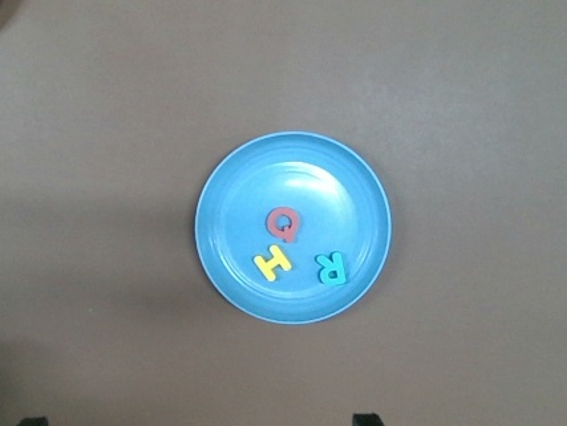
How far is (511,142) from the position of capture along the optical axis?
0.538m

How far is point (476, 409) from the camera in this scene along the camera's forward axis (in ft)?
1.851

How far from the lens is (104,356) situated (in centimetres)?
56.7

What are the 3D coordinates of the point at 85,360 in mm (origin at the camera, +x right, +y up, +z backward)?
(-229, -170, -568)

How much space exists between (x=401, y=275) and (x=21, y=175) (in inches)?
16.84

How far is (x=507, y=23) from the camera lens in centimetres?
52.7

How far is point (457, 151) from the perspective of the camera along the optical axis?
539 millimetres

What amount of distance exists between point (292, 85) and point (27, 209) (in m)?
0.322

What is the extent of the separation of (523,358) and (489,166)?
0.207 metres

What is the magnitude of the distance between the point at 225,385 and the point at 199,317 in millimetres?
83

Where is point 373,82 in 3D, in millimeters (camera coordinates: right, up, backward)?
(90, 131, -534)

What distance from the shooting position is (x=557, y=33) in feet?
1.731

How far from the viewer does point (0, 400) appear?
1.886 ft

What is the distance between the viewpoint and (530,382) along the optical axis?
1.838ft

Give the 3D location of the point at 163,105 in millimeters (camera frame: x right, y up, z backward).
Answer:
(-127, 113, -539)

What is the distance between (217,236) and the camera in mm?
537

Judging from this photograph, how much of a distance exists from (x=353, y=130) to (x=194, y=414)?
0.361m

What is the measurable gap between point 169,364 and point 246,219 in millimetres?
189
